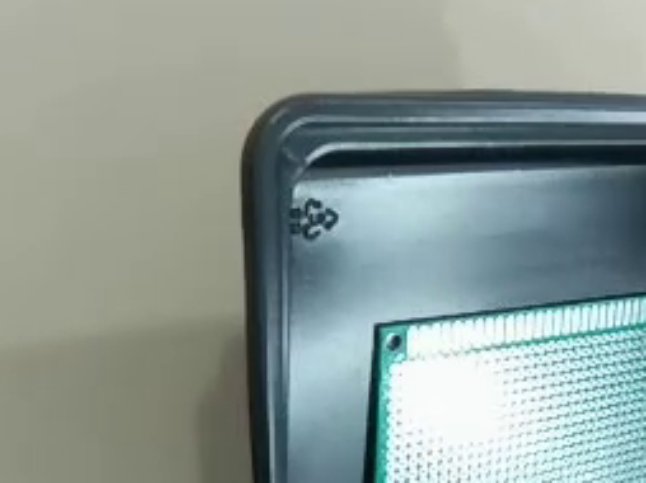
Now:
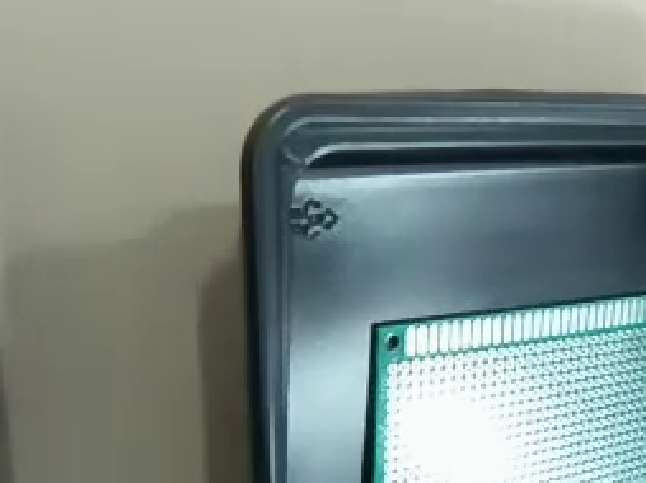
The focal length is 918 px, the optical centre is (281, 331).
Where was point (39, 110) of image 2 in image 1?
out of view
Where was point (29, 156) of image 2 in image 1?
out of view
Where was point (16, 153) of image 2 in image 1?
out of view
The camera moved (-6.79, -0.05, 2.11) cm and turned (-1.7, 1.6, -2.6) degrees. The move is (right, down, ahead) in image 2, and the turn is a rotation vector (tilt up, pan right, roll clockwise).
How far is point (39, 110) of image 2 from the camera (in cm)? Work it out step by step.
Match in image 1: out of view, so can't triangulate
Depth by eye ≈ 14.6 cm
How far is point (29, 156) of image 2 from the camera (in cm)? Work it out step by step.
Match in image 1: out of view, so can't triangulate
Depth by eye ≈ 14.7 cm
